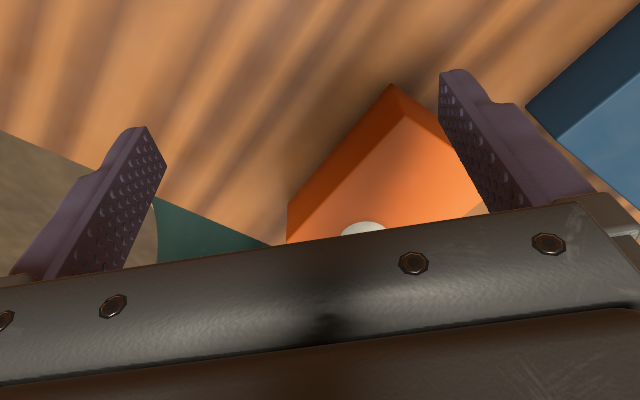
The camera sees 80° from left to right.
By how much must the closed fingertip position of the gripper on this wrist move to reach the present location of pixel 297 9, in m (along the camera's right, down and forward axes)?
(-0.004, -0.091, 0.094)

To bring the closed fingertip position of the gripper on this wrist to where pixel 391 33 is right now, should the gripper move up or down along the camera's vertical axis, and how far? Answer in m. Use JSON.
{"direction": "up", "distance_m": 0.080}

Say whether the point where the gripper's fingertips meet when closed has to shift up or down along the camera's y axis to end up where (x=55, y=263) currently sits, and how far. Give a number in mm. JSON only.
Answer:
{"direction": "down", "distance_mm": 46}

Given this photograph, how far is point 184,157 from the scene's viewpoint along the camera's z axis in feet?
1.024

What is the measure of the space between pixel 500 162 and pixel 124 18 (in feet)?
0.811

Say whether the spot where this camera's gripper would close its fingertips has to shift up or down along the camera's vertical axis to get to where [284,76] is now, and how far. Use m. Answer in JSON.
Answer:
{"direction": "up", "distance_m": 0.057}

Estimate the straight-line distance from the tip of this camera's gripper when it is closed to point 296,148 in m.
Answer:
0.162

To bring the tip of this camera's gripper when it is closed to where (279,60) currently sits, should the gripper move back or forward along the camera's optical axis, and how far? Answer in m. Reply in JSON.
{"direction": "forward", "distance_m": 0.114}

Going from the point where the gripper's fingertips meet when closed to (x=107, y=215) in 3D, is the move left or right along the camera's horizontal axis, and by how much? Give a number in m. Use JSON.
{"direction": "left", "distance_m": 0.054}

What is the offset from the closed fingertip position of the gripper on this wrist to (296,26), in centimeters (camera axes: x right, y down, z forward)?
(-0.5, -8.3, 10.0)

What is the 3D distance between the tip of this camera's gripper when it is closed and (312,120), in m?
0.149

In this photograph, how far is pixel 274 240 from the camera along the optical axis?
379 mm

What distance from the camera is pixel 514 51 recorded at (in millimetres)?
266

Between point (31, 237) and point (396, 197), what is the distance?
1.751 meters

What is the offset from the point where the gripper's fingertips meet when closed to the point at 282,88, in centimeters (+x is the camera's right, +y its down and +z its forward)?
(-1.7, -5.0, 12.8)

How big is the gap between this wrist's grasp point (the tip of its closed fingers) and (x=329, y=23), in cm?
13.2

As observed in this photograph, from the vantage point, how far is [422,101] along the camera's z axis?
28.8 cm

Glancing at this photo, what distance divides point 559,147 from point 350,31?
203mm

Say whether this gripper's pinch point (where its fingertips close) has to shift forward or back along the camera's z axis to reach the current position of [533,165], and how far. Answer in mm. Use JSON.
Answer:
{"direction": "back", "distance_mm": 58}

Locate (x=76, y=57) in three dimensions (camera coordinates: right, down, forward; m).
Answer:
(-0.163, -0.096, 0.257)
